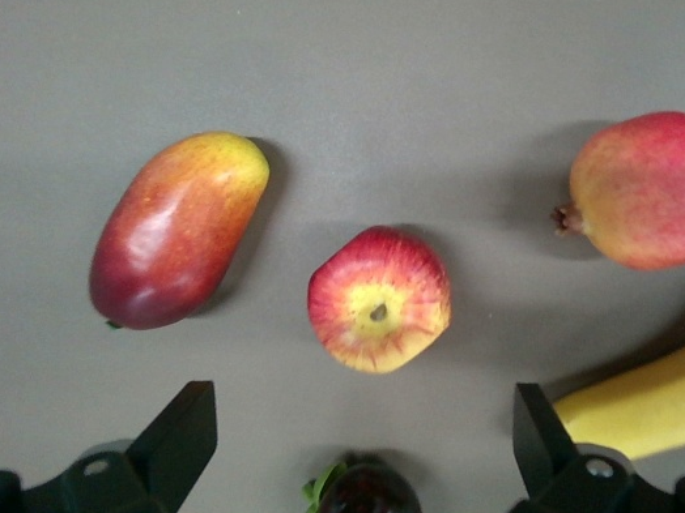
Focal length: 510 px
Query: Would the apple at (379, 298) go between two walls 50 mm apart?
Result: Nope
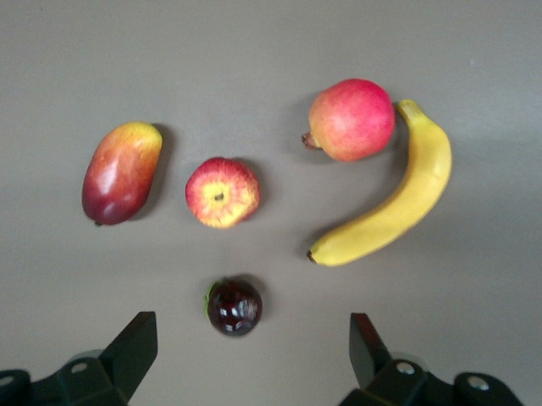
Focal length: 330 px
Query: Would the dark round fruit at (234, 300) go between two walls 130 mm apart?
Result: Yep
